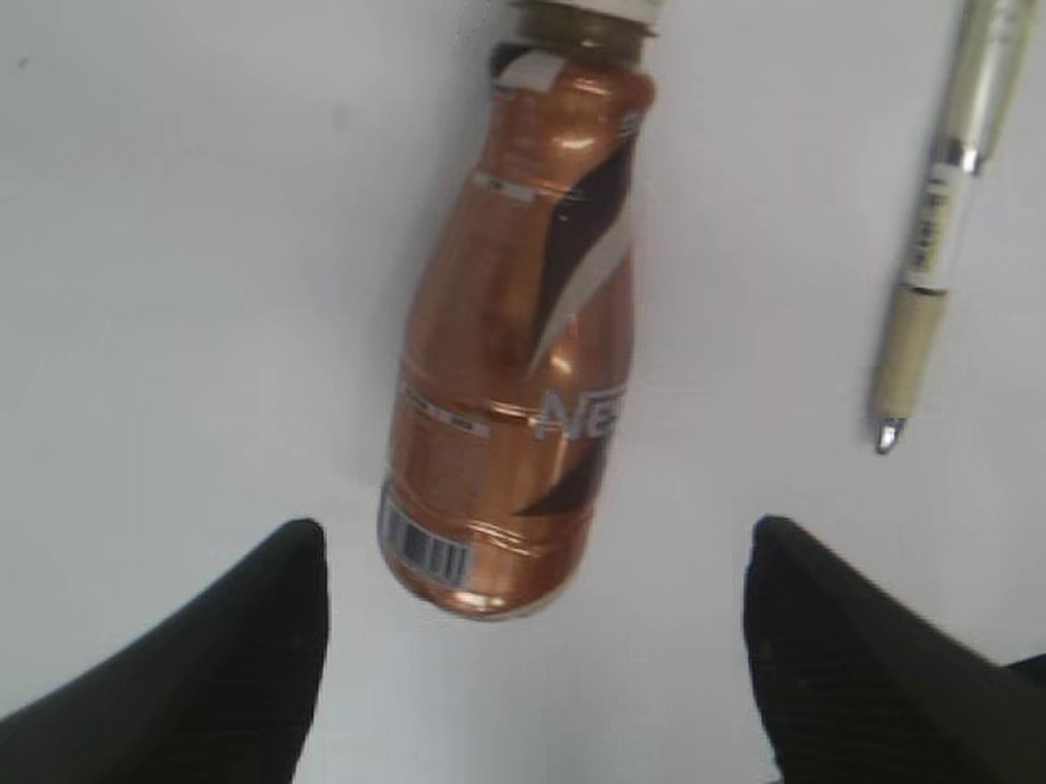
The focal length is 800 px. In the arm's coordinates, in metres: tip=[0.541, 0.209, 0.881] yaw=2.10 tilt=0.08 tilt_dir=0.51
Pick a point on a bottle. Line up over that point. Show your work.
Bottle: at (517, 351)
Where the gripper would land: (536, 382)
Error right in the picture ≈ -0.005 m
Error up in the picture ≈ 0.007 m
Picture right, in the arm's axes = (cos(yaw), sin(yaw)) = (cos(2.10), sin(2.10)) = (-0.505, 0.863)
Picture up, in the arm's axes = (-sin(yaw), cos(yaw)) = (-0.863, -0.505)
Move = error right × picture right + error up × picture up = -0.005 × (-0.505, 0.863) + 0.007 × (-0.863, -0.505) = (-0.004, -0.008) m
Goal = tip + move = (0.541, 0.209) + (-0.004, -0.008) = (0.537, 0.201) m
Distance to move = √((-0.004)² + (-0.008)²) = 0.009 m
Lined up before moving (within 0.02 m)? 0.009 < 0.02, so yes
